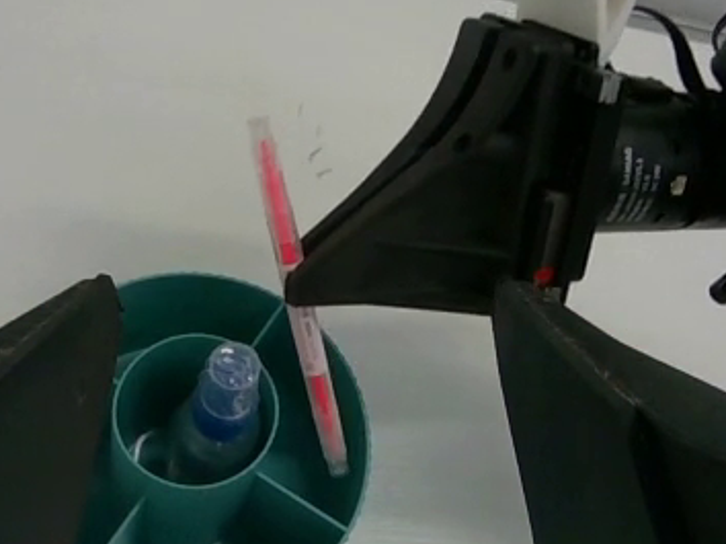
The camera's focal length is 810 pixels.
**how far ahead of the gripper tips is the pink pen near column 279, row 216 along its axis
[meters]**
Around 0.094 meters.

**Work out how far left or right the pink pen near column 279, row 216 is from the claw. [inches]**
Left 0.5 inches.

